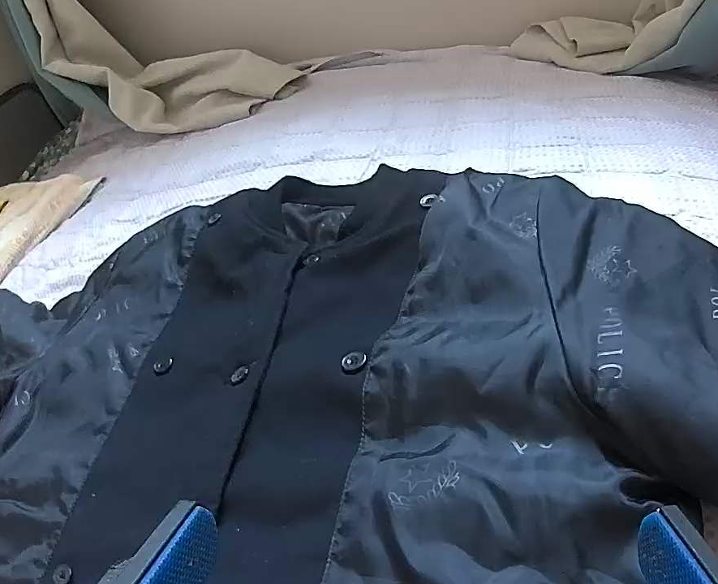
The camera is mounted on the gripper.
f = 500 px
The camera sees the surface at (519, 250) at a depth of 0.290 metres.
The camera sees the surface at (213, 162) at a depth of 0.648 metres.
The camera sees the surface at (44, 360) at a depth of 0.350 metres.
